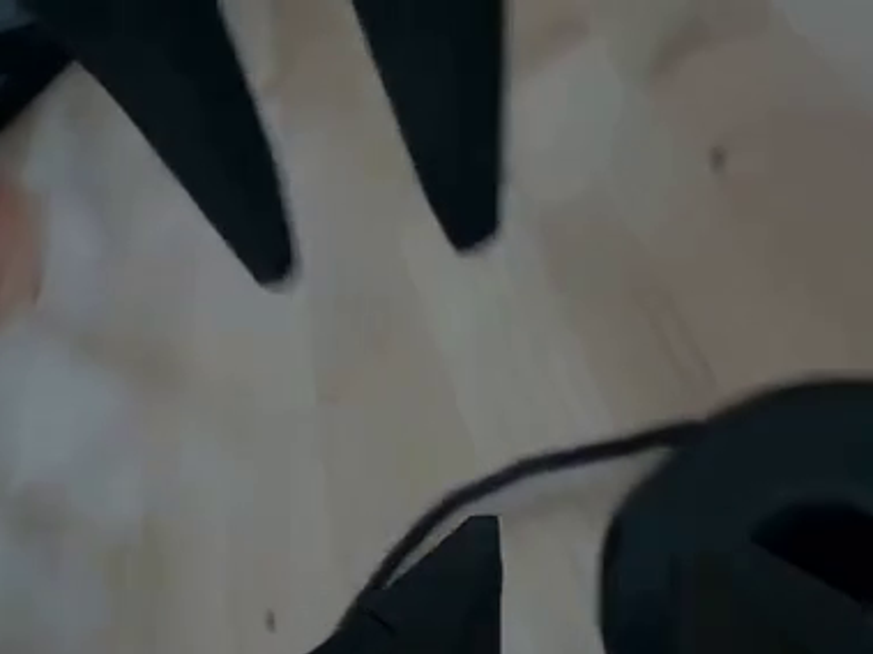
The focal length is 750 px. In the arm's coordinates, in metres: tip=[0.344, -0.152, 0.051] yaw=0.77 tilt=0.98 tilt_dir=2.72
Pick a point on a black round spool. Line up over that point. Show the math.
Black round spool: pixel (765, 475)
Spot straight below the gripper: (699, 627)
Offset right in the picture ≈ 0.023 m
Offset up in the picture ≈ 0.014 m
Picture right, in the arm's axes = (cos(yaw), sin(yaw)) = (cos(0.77), sin(0.77)) = (0.718, 0.696)
Picture up, in the arm's axes = (-sin(yaw), cos(yaw)) = (-0.696, 0.718)
Move = offset right × picture right + offset up × picture up = 0.023 × (0.718, 0.696) + 0.014 × (-0.696, 0.718) = (0.007, 0.026) m
New position = tip + move = (0.344, -0.152) + (0.007, 0.026) = (0.351, -0.126) m
Length of the move = √(0.007² + 0.026²) = 0.027 m
Lined up before the move (within 0.02 m)? 0.027 ≥ 0.02, so no
